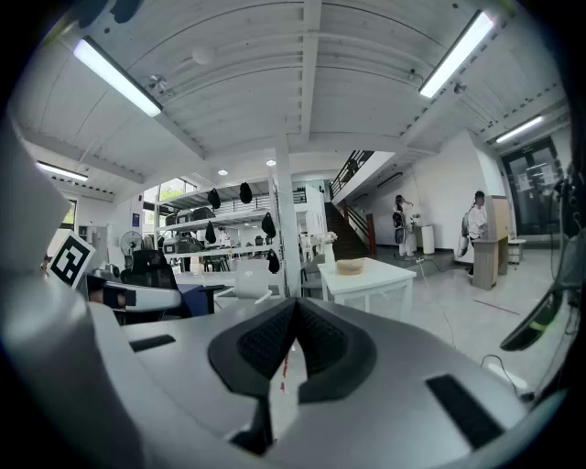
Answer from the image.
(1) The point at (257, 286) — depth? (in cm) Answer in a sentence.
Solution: The depth of the point at (257, 286) is 137.6 centimeters.
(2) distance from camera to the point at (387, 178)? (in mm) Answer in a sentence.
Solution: The point at (387, 178) has a depth from the camera of 3854 millimeters.
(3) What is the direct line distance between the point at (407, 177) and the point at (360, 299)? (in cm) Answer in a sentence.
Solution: The estimated distance from the point at (360, 299) to the point at (407, 177) is 375.1 centimeters.
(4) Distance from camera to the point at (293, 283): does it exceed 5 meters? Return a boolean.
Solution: False
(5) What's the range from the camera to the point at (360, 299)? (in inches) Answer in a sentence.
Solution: Along the camera's viewing axis, the point at (360, 299) is 76.1 inches out.
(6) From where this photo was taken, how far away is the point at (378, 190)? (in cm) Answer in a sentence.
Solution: The depth of the point at (378, 190) is 469.0 centimeters.
